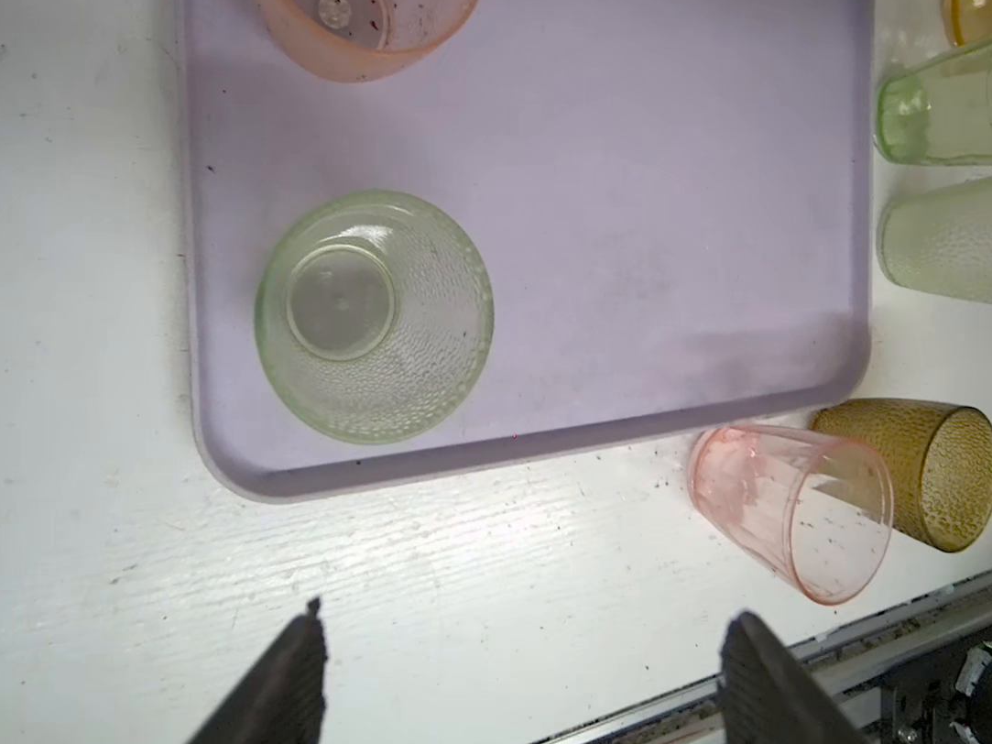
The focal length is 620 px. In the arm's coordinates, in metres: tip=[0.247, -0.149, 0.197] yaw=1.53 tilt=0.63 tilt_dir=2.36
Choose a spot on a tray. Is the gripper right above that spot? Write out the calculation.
Tray: at (645, 183)
Spot straight below the gripper: (319, 414)
Error right in the picture ≈ 0.164 m
Error up in the picture ≈ 0.100 m
Picture right, in the arm's axes = (cos(yaw), sin(yaw)) = (cos(1.53), sin(1.53)) = (0.041, 0.999)
Picture up, in the arm's axes = (-sin(yaw), cos(yaw)) = (-0.999, 0.041)
Move = error right * picture right + error up * picture up = 0.164 * (0.041, 0.999) + 0.100 * (-0.999, 0.041) = (-0.093, 0.168) m
New position = tip + move = (0.247, -0.149) + (-0.093, 0.168) = (0.154, 0.019) m
Distance to move = sqrt((-0.093)^2 + 0.168^2) = 0.192 m
Lined up (within 0.02 m)? 0.192 >= 0.02, so no
